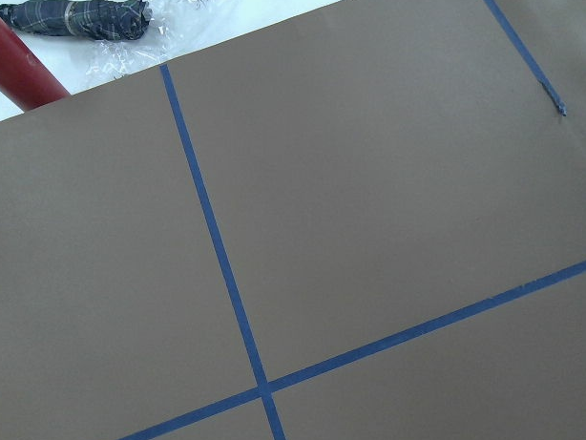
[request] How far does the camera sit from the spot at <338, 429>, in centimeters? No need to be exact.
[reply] 40 centimeters.
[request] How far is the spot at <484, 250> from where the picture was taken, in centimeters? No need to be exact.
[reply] 44 centimeters.
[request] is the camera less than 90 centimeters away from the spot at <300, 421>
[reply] Yes.
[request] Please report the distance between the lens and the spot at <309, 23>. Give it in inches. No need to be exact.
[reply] 22 inches.
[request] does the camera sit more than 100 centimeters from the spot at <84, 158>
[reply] No.
